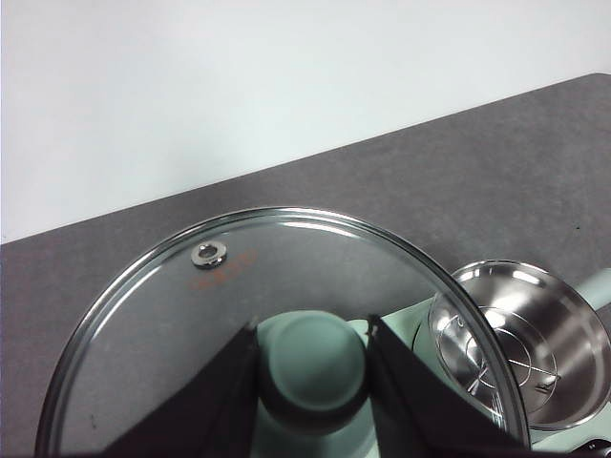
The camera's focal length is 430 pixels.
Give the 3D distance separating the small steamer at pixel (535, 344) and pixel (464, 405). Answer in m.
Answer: 0.384 m.
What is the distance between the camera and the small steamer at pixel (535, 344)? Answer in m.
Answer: 0.408 m.
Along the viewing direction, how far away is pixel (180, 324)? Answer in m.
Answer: 0.159 m.
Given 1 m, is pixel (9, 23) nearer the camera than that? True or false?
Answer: True.
